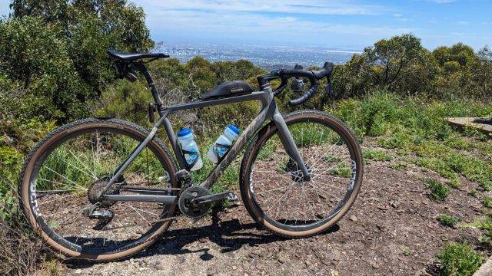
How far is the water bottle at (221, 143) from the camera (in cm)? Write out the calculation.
Edges: (236, 126), (210, 160)
True span ≈ 35.1 cm
Span in pixels = √((236 − 210)² + (160 − 126)²) = 43 px
Focal length ≈ 380 px
Depth = focal length × true span / span in pixels = 380 × 35.1 / 43 = 310.2 cm
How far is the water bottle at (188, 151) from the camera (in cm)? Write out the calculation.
Edges: (182, 128), (196, 170)
True span ≈ 35.2 cm
Span in pixels = √((196 − 182)² + (170 − 128)²) = 44 px
Depth = focal length × true span / span in pixels = 380 × 35.2 / 44 = 304.0 cm
